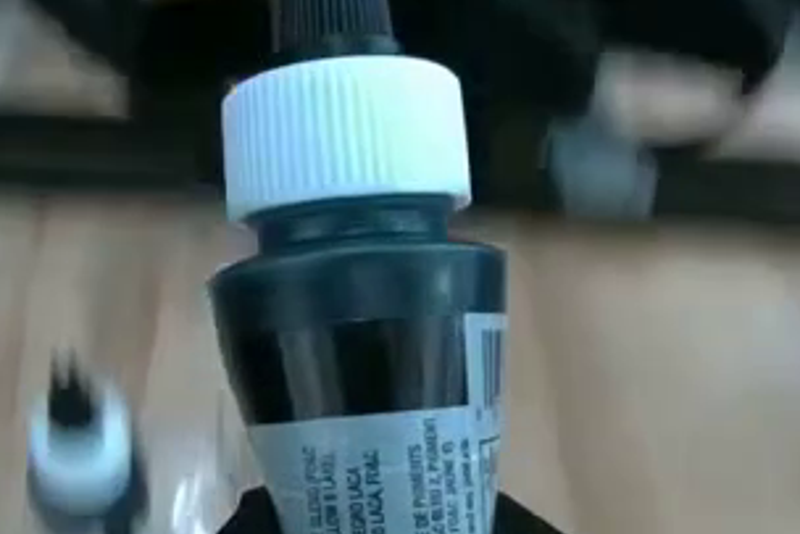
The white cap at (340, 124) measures 1.4 cm across.
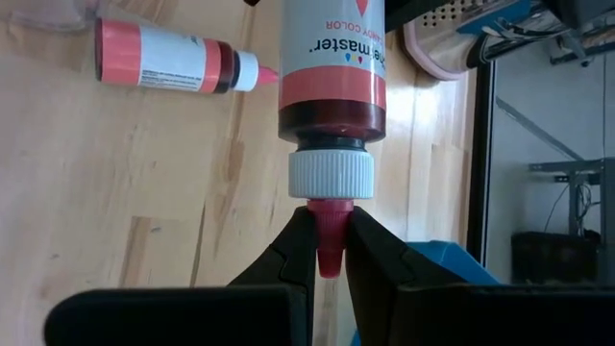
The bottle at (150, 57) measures 3.3 cm across.
